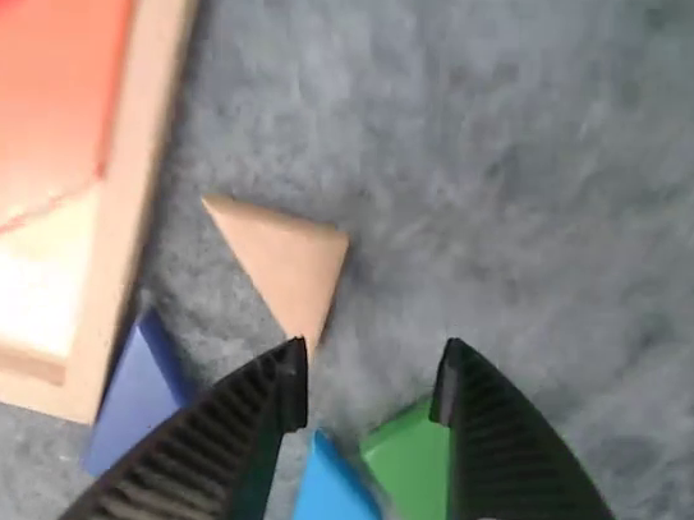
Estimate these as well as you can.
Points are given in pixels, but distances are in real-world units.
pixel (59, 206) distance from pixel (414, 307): 0.086 m.
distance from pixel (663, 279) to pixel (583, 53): 0.057 m.
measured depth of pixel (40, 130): 0.117 m.
